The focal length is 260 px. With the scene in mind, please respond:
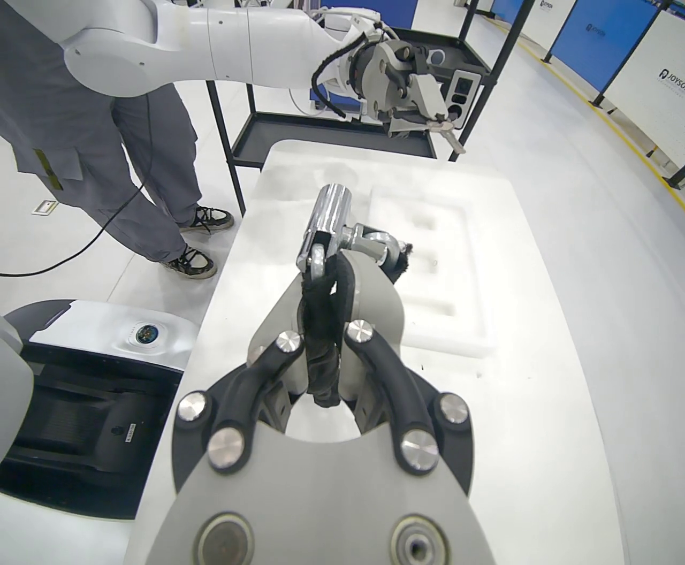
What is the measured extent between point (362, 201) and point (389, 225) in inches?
4.32

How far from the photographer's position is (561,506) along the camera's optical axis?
0.29 meters

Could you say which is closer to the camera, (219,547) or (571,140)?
(219,547)

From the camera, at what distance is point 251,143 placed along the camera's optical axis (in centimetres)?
99.8

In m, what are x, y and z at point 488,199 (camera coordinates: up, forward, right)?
(0.182, 0.580, 0.374)

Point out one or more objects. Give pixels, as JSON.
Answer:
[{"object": "black wire cart", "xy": [298, 132]}, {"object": "key", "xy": [451, 137]}]

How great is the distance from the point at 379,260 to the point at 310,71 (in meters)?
0.34

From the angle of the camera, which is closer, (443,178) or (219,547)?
(219,547)

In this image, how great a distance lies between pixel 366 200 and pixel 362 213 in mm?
41

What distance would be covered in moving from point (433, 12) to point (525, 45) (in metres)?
1.64

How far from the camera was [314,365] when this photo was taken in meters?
0.12

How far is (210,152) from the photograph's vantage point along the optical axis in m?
1.71

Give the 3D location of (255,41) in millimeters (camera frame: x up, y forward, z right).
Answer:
(296, 304, -91)

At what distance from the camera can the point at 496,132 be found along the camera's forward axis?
211.0cm

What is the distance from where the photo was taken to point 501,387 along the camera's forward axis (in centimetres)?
36.1

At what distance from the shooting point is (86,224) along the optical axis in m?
1.37

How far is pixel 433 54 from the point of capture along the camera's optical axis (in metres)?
0.71

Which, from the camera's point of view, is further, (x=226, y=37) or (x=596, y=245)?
(x=596, y=245)
